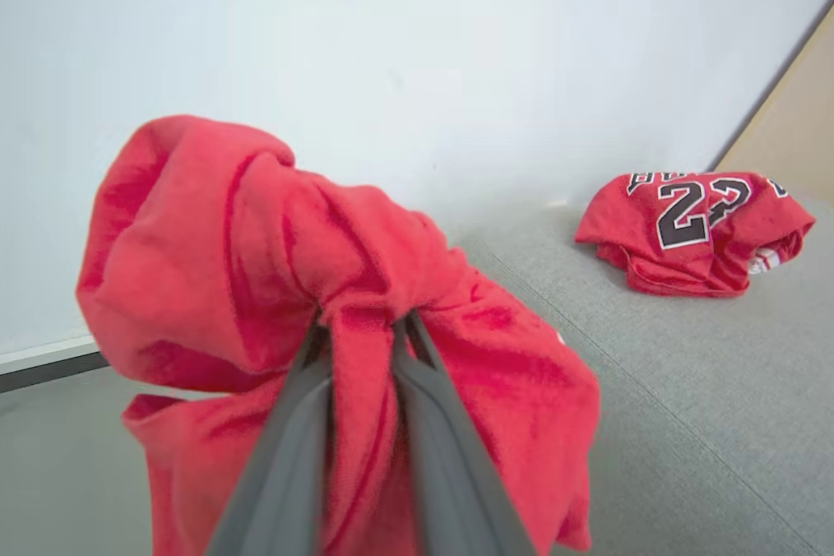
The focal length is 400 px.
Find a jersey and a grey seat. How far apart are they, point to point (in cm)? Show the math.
Jersey: pixel (694, 229), depth ≈ 40.0 cm
Grey seat: pixel (738, 451), depth ≈ 31.1 cm
Offset in the image plane ≈ 19.3 cm
Depth offset = 40.0 - 31.1 = 8.9 cm
Distance = √(offset in the image plane² + depth offset²) = √(19.3² + 8.9²) = 21.3 cm
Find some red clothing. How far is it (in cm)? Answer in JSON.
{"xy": [237, 242], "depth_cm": 9.2}
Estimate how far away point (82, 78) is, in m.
0.387
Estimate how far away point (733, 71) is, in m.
1.031
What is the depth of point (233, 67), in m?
0.450
